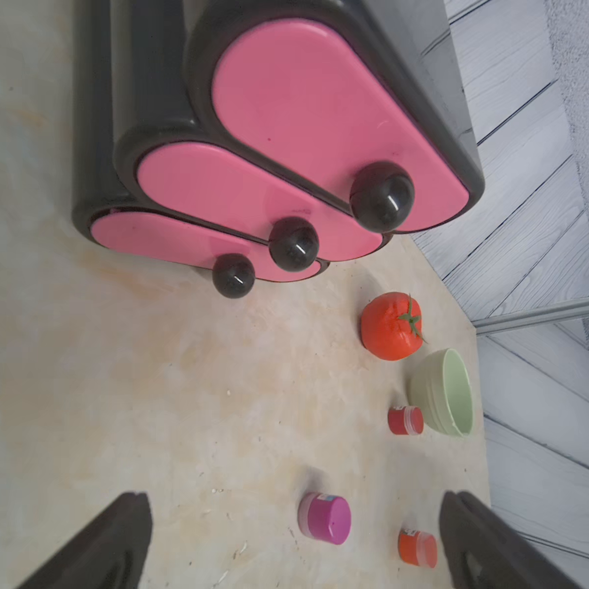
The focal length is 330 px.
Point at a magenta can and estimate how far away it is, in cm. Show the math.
Position in the image: (322, 510)
Edges: (298, 510), (351, 523)
Apparent size = √((351 - 298)² + (523 - 510)²) = 55 px
Physical size ≈ 4.5 cm
Distance from the camera = focal length · physical size / apparent size = 330 · 4.5 / 55 = 27.0 cm
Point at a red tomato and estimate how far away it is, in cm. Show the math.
Position in the image: (391, 319)
Edges: (360, 330), (421, 322)
Apparent size = √((421 - 360)² + (330 - 322)²) = 62 px
Physical size ≈ 7.2 cm
Distance from the camera = focal length · physical size / apparent size = 330 · 7.2 / 62 = 38.3 cm
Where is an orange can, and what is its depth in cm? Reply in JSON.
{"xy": [417, 543], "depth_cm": 36.9}
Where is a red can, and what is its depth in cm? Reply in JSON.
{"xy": [404, 417], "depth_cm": 41.2}
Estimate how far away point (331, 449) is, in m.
0.336
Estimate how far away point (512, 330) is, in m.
0.782
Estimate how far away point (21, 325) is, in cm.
17.0
